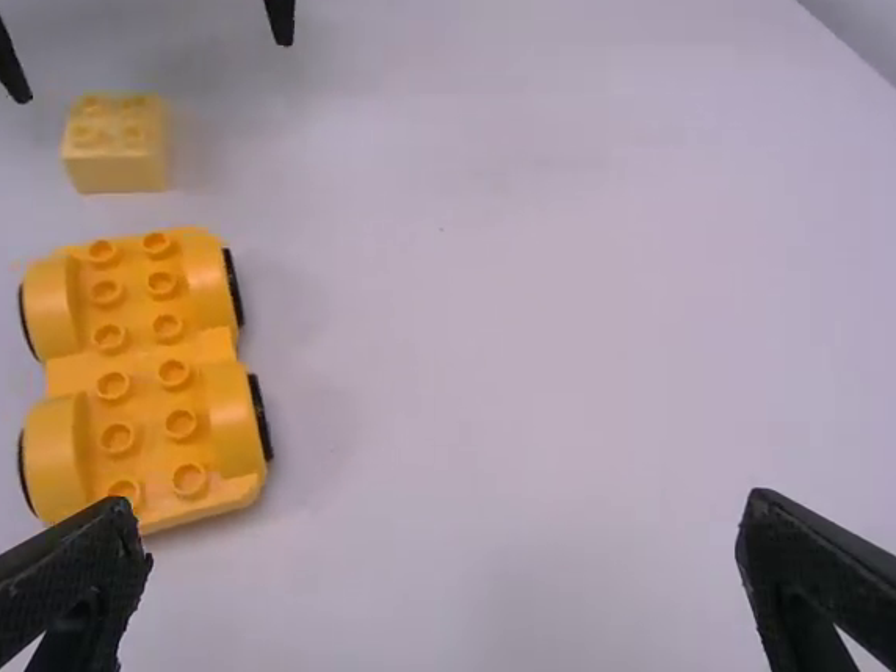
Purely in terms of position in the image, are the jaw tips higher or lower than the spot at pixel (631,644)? In the image, the jaw tips appear higher than the spot at pixel (631,644).
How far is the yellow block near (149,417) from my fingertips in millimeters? 109 millimetres in a straight line.
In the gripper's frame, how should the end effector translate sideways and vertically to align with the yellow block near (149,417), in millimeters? It's 80 millimetres left and 29 millimetres down in the gripper's frame.
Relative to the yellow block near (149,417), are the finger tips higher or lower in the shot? In the shot, the finger tips appear lower than the yellow block near (149,417).
